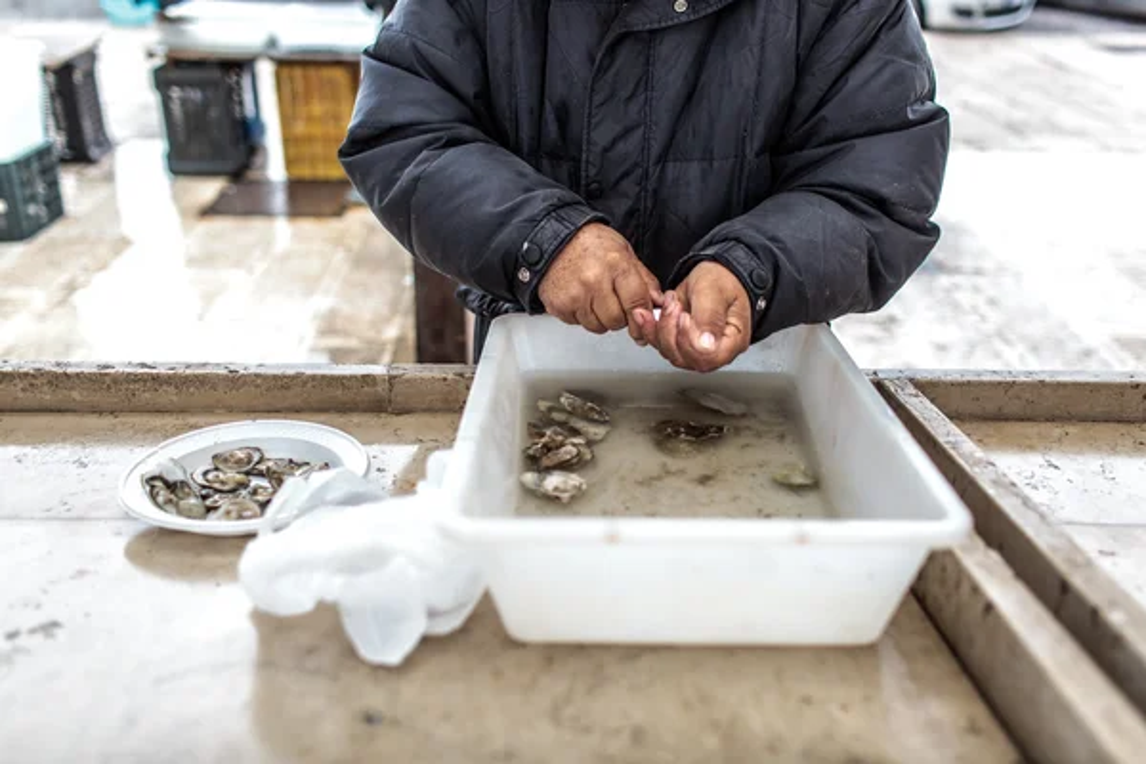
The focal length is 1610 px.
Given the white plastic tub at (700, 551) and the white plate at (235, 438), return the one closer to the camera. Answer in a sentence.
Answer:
Comparing the white plastic tub at (700, 551) with the white plate at (235, 438), the nearer to the camera is the white plastic tub.
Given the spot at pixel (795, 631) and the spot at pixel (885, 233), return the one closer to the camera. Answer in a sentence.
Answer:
Between the spot at pixel (795, 631) and the spot at pixel (885, 233), the one more in the foreground is the spot at pixel (795, 631).
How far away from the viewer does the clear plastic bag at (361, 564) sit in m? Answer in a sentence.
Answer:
Relative to the camera, the clear plastic bag at (361, 564) sits at a depth of 1.27 m.
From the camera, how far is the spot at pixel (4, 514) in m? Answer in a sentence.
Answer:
Looking through the camera, the spot at pixel (4, 514) is about 1.42 m away.
